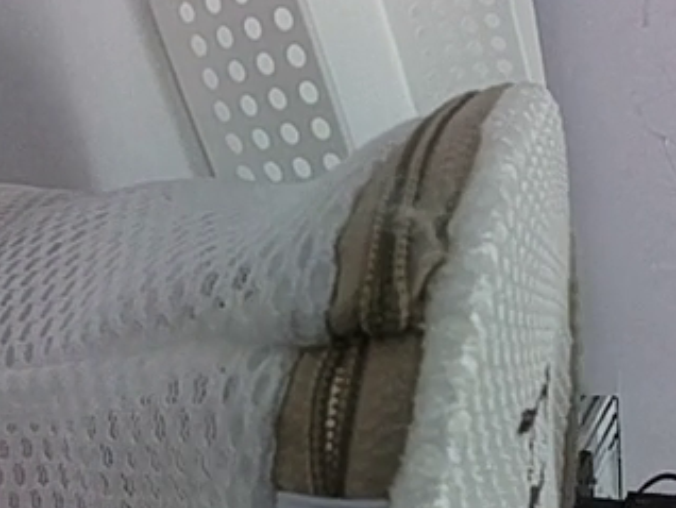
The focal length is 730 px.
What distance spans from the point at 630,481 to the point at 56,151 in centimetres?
79.9

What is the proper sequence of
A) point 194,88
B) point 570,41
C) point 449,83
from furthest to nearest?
1. point 570,41
2. point 449,83
3. point 194,88

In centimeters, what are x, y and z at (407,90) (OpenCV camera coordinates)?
(4.4, -10.7, 46.6)

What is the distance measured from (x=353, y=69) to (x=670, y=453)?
634mm

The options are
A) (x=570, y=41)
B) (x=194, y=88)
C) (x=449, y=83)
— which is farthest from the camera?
(x=570, y=41)

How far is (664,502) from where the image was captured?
0.251 m

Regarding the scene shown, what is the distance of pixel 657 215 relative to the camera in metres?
0.722

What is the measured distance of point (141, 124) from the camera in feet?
0.959

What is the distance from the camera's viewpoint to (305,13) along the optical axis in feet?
0.822

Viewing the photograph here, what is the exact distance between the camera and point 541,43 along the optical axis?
74.2 cm

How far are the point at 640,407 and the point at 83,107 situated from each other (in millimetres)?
728

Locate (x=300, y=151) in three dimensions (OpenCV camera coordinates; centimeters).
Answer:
(-1.5, -4.0, 28.7)

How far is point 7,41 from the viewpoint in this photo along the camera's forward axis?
0.240m

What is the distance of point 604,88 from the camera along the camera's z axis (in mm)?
719

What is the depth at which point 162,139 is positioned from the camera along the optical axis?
0.989 ft

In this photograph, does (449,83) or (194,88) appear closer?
(194,88)

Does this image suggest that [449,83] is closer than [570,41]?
Yes

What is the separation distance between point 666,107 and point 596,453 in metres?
0.408

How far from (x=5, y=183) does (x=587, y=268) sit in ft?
2.208

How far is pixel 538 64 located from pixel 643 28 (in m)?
0.118

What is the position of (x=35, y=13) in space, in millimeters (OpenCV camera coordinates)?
(-114, -92, 249)

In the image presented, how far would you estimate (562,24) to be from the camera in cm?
72.2
